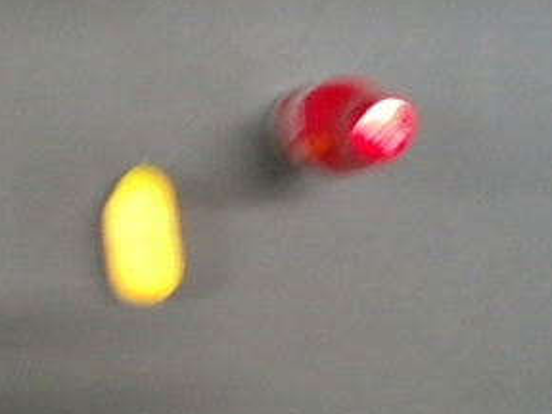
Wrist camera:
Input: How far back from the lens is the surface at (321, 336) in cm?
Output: About 51.4 cm.
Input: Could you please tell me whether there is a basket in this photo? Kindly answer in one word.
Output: No
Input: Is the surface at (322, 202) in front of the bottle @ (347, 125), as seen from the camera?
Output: No.
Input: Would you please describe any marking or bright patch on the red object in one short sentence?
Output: It has a shiny whitish-pink patch at its right end.
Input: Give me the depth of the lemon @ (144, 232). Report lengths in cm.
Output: About 44.3 cm.
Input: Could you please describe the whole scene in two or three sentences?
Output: A bright yellow elongated object and a shiny red object rest on a plain grey surface. The yellow one is toward the left, and the red one is higher up and to the right. The picture is quite blurry, so fine details are hard to make out.
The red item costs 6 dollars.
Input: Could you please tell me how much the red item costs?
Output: 6 dollars
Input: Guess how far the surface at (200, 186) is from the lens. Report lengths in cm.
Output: About 48.8 cm.
